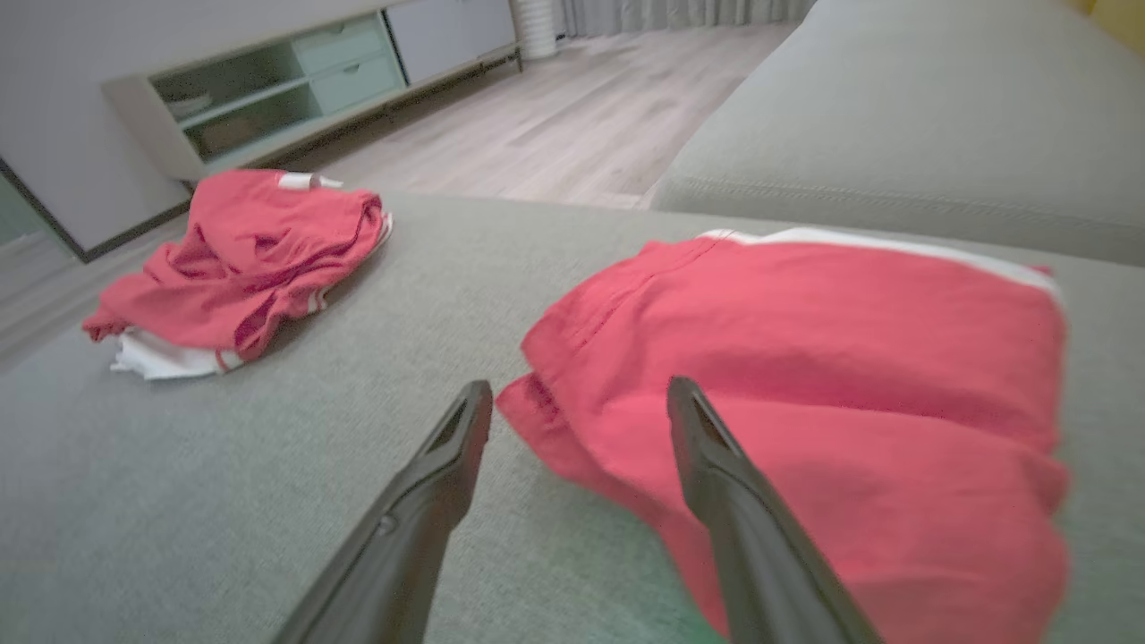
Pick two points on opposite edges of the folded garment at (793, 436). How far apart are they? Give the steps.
True span ≈ 15.9 cm
Edges: (521, 436), (1059, 436)
Span in the image = 1059 - 521 = 538 px
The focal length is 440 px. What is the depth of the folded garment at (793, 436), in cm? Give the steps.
Distance = focal length × true span / span in the image = 440 × 15.9 / 538 = 13.0 cm
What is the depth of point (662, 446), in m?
0.130
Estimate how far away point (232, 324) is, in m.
0.263
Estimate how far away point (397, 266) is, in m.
0.331
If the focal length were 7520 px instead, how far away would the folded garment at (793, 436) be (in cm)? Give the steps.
Distance = focal length × true span / span in the image = 7520 × 15.9 / 538 = 222.2 cm
